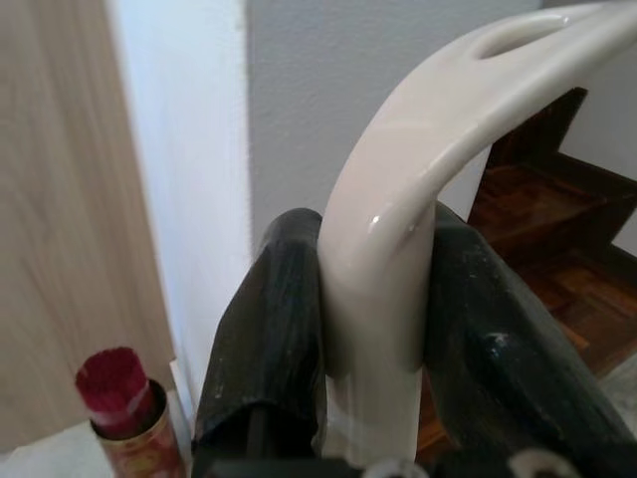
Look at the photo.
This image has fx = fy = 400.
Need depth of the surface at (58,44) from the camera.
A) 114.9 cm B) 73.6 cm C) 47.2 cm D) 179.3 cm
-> C
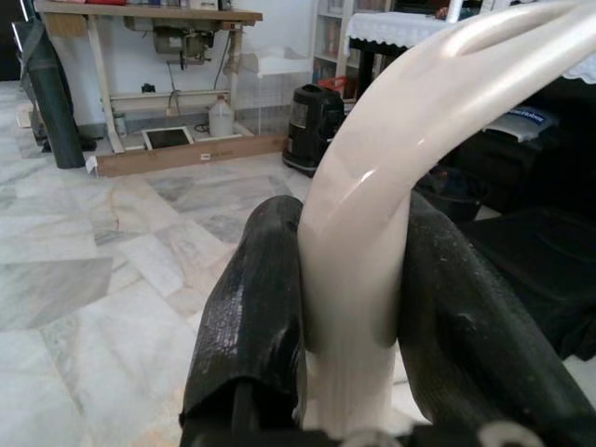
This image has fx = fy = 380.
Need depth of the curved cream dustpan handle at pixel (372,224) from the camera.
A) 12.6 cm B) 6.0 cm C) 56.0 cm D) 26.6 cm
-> B
